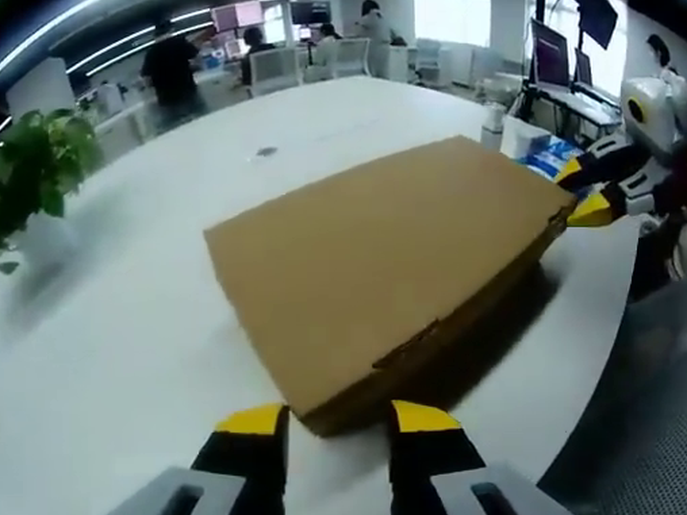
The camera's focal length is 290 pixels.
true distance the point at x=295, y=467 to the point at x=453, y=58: 533.0cm
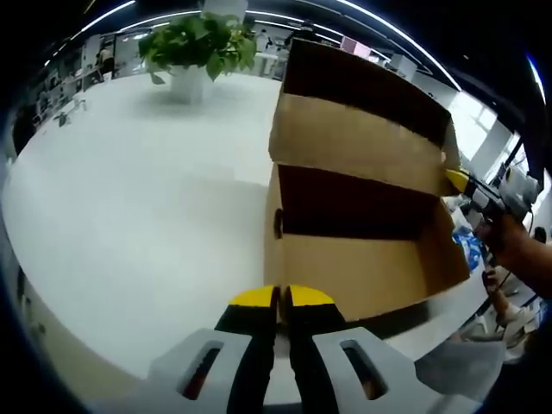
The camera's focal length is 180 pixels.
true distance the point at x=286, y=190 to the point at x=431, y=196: 22.9cm
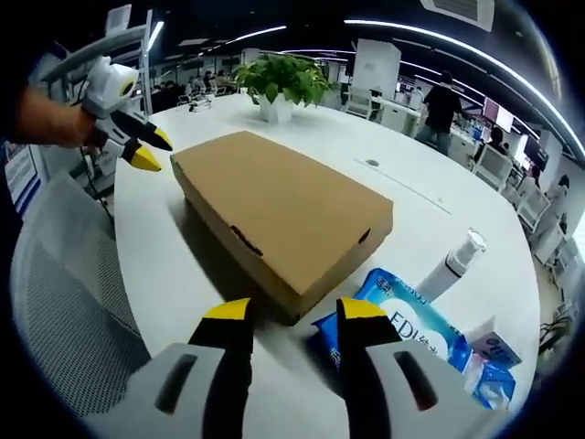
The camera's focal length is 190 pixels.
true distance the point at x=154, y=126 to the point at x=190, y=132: 47.4cm
